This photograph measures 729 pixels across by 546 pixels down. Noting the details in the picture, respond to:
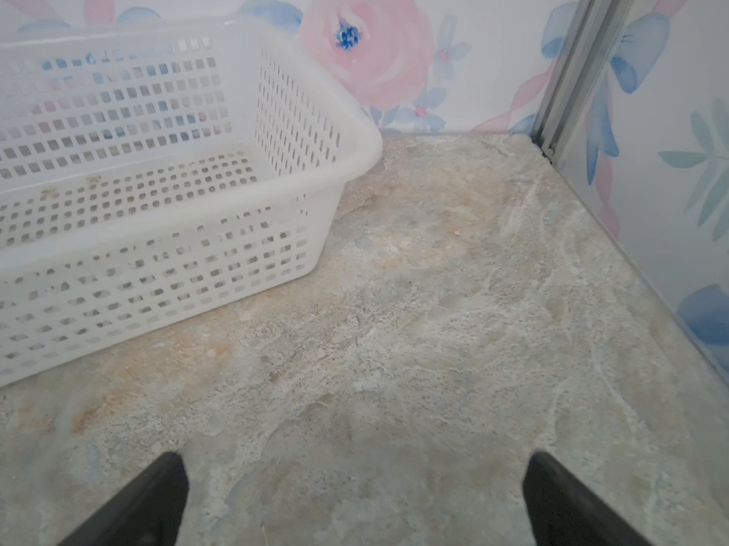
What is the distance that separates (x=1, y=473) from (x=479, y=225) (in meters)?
0.352

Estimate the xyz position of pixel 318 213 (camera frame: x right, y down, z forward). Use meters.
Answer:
(-0.028, -0.034, 0.218)

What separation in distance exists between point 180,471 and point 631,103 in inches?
16.69

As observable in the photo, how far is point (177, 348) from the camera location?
0.765ft

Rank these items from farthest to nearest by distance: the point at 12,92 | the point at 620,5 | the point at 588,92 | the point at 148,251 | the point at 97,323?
the point at 588,92, the point at 620,5, the point at 12,92, the point at 97,323, the point at 148,251

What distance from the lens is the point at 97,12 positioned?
0.335 meters

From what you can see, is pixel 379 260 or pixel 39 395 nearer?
pixel 39 395

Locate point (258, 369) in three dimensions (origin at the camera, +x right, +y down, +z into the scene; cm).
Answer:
(-6.7, 5.7, 22.7)

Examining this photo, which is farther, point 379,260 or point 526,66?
point 526,66

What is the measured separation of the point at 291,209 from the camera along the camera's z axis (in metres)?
0.202

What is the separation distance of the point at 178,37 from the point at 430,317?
0.317 meters

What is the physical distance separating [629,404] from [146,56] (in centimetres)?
44.4

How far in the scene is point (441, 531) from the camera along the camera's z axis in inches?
6.98

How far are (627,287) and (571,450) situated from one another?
0.152 meters

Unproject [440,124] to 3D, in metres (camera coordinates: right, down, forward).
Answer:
(0.094, -0.171, 0.444)

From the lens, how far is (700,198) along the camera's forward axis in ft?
0.915

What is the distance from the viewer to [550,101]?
418mm

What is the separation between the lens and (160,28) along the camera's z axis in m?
0.309

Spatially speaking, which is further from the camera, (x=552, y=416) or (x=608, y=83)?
(x=608, y=83)

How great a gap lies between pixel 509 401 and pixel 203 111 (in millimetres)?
354

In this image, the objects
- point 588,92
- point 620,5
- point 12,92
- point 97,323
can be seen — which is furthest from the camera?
point 588,92

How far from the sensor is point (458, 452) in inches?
7.93

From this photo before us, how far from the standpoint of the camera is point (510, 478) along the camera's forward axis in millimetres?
194
